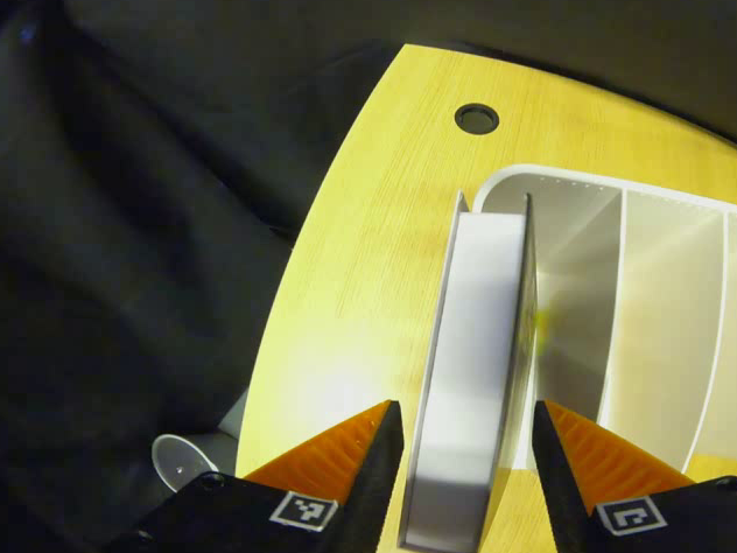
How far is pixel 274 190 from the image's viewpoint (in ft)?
2.343

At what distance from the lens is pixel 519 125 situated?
1.348 ft

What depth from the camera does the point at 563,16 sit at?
274 mm

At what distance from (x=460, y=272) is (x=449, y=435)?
0.071 m

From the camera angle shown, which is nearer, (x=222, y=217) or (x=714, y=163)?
(x=714, y=163)

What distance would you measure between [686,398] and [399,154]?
40.7 centimetres

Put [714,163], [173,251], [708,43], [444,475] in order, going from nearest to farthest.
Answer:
1. [444,475]
2. [708,43]
3. [714,163]
4. [173,251]

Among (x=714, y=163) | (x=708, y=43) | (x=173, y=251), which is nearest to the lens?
(x=708, y=43)

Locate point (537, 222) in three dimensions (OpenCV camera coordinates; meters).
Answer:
(0.121, -0.045, 0.248)

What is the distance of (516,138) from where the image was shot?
407mm

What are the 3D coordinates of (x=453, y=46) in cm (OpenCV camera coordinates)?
(9.5, -37.2, 42.8)

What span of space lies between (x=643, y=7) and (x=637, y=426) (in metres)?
0.470

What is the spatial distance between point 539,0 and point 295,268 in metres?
0.425

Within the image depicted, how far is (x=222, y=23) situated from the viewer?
1.048 feet

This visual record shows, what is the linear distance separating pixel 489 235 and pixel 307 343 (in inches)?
10.91

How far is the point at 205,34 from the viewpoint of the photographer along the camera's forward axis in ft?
1.071

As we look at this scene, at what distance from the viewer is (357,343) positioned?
1.212ft

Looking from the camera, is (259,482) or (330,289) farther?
(330,289)

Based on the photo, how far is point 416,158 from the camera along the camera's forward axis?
0.416 metres

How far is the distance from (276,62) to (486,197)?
1.318ft

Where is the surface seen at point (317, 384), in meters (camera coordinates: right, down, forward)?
(-0.056, 0.122, 0.364)

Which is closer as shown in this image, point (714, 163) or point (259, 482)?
point (259, 482)

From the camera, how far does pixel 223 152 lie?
0.574m
